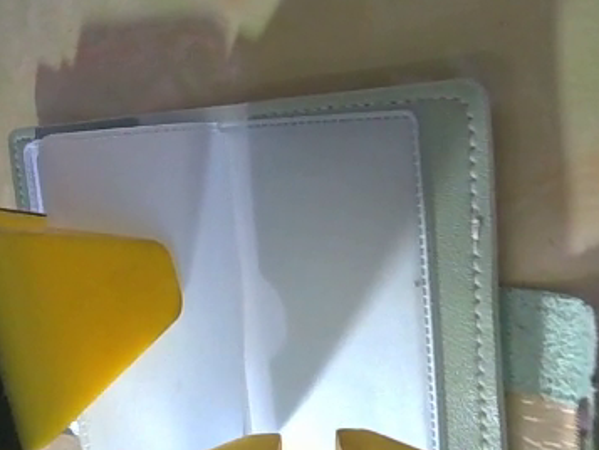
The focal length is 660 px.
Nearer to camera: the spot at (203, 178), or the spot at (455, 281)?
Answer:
spot at (455, 281)
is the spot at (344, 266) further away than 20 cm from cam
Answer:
nope
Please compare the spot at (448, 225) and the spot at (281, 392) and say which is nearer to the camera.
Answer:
spot at (448, 225)
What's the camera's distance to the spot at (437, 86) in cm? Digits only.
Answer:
12.8
